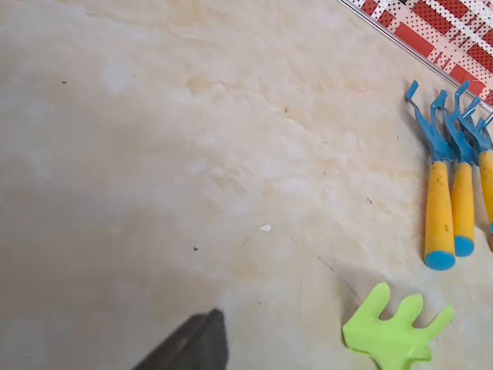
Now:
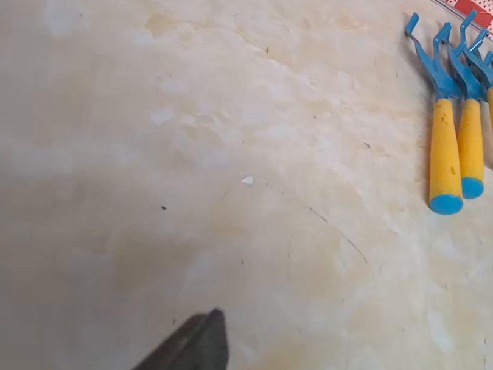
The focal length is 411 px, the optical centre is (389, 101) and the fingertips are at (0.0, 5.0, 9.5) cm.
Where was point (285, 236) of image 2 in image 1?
[297, 282]
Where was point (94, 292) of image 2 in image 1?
[136, 321]
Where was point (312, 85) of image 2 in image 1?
[323, 143]
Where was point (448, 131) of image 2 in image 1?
[443, 191]
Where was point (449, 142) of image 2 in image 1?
[443, 202]
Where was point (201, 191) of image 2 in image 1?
[226, 235]
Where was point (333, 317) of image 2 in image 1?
[336, 360]
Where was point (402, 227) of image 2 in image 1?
[399, 280]
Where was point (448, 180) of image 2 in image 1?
[442, 237]
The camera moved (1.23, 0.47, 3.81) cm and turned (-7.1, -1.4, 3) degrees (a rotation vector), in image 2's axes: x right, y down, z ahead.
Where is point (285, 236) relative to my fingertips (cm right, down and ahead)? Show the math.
Same point in image 1: (297, 282)
Lens distortion: small
With the camera's turn undone = (297, 282) rotated by (7.1, 1.4, -3) degrees = (319, 227)
Shift in x = 319 - 285 = 34 px
Pixels from centre = 319 - 389 = -70 px
Depth = (focal length × move right - pixels from centre × move ahead) / shift = (411 × 1.23 - (-70) × 3.81) / 34 = (505.53 - (-266.7)) / 34 = 772.23 / 34 = 22.7 cm
Right of the camera ≈ -5.7 cm
Down from the camera ≈ 7.0 cm
From the fingertips = (right, down, depth) - fingertips = (-5.7, 7.0, 22.7) - (0.0, 5.0, 9.5) = (-5.7, 2.0, 13.2) cm
Would closing now pinch that exact spot? no
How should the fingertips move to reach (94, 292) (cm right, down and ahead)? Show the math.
Same point in image 1: (136, 321)
Lens distortion: small
With the camera's turn undone = (136, 321) rotated by (7.1, 1.4, -3) degrees = (173, 268)
Shift in x = 173 - 94 = 79 px
Pixels from centre = 173 - 389 = -216 px
Depth = (focal length × move right - pixels from centre × move ahead) / shift = (411 × 1.23 - (-216) × 3.81) / 79 = (505.53 - (-822.96)) / 79 = 1328.49 / 79 = 16.8 cm
Right of the camera ≈ -12.1 cm
Down from the camera ≈ 7.3 cm
From the fingertips = (right, down, depth) - fingertips = (-12.1, 7.3, 16.8) - (0.0, 5.0, 9.5) = (-12.1, 2.3, 7.3) cm
Would closing now pinch that exact spot? no
